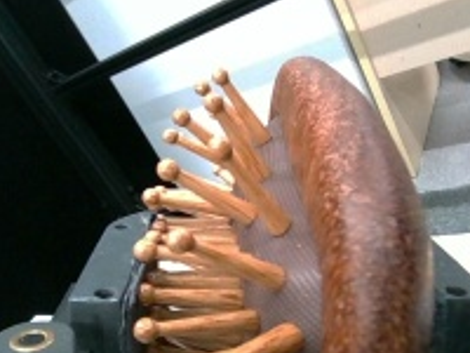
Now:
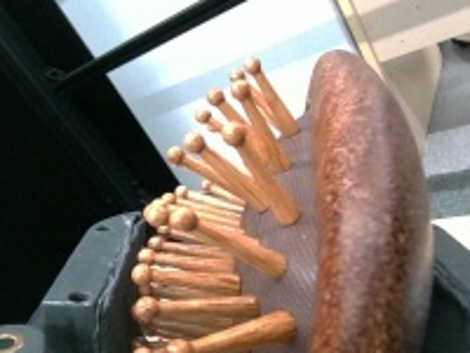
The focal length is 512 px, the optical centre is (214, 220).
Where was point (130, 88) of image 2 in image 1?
[132, 92]
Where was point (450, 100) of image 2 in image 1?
[446, 118]
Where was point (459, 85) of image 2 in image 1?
[455, 104]
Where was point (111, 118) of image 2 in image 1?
[110, 123]
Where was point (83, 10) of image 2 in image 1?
[88, 14]
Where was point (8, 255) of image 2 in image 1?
[1, 256]
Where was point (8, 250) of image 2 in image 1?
[1, 251]
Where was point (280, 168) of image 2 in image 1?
moved
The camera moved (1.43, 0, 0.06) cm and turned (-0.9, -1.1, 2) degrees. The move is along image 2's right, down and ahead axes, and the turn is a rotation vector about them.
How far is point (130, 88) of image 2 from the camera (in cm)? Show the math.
Same point in image 1: (132, 92)
Lens distortion: small
With the camera's turn undone = (132, 92) rotated by (0.9, 1.1, -2) degrees = (137, 87)
Disparity in x = 137 - 130 = 7 px, too small to triangulate
Depth by eye ~ 163.8 cm
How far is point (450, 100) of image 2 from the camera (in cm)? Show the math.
Same point in image 1: (446, 118)
Lens distortion: small
With the camera's turn undone = (446, 118) rotated by (0.9, 1.1, -2) degrees = (455, 100)
Disparity in x = 455 - 450 = 5 px, too small to triangulate
Depth by eye ~ 155.3 cm
